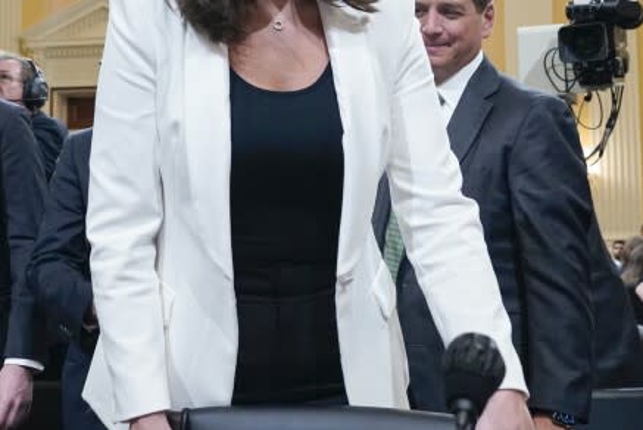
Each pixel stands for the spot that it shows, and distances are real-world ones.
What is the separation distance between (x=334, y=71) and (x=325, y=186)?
0.46ft

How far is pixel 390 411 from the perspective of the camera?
3.42 ft

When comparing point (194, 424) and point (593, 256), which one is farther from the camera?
point (593, 256)

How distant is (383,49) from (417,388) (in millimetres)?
799

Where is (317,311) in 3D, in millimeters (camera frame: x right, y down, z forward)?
(-6, 110, 1216)

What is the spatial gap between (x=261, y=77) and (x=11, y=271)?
1.23 meters

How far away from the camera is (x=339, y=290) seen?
3.99 feet

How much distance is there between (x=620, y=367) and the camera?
2336 mm

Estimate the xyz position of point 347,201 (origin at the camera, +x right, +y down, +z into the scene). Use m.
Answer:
(0.03, -0.02, 1.20)

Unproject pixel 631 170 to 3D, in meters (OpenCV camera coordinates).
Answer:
(3.33, -0.49, 11.49)

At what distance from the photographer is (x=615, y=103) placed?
166 inches

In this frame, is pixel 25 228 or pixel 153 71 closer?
pixel 153 71

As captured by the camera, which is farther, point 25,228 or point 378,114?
point 25,228

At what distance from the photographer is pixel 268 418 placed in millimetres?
1034

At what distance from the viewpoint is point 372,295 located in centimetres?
126

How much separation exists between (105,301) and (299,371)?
0.78 feet

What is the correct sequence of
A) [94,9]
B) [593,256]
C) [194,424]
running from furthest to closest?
[94,9], [593,256], [194,424]

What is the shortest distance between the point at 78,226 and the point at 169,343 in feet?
3.81

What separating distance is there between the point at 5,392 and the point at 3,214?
1.36 feet

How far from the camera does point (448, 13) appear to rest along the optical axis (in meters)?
2.10

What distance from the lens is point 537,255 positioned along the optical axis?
182 cm

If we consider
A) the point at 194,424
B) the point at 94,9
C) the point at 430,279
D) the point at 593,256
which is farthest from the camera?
the point at 94,9

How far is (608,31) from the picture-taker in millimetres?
4099
